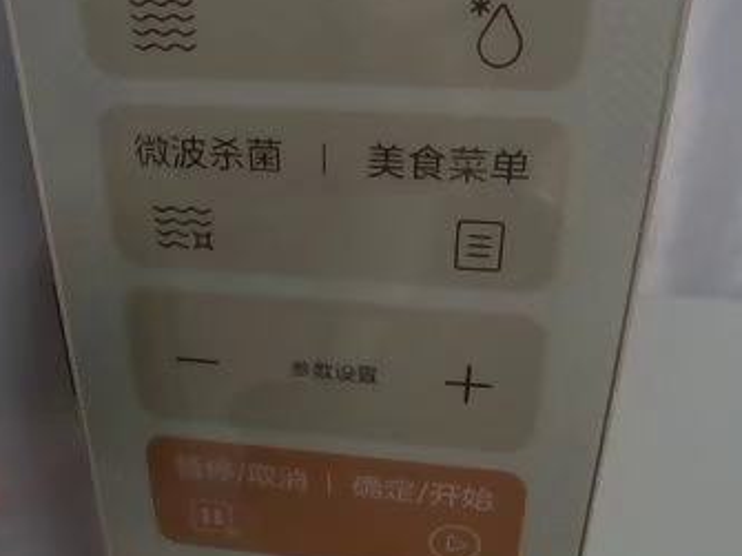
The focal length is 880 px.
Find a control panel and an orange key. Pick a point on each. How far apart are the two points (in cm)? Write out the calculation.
Control panel: at (337, 215), depth ≈ 11.0 cm
Orange key: at (337, 515), depth ≈ 13.7 cm
Difference across the image ≈ 4.4 cm
Depth difference = 13.7 - 11.0 = 2.7 cm
Total distance = √(difference across the image² + depth difference²) = √(4.4² + 2.7²) = 5.2 cm
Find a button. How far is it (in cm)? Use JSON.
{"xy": [424, 523], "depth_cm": 13.4}
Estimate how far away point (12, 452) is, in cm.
17.7
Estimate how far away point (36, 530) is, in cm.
18.9
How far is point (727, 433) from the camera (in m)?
0.287
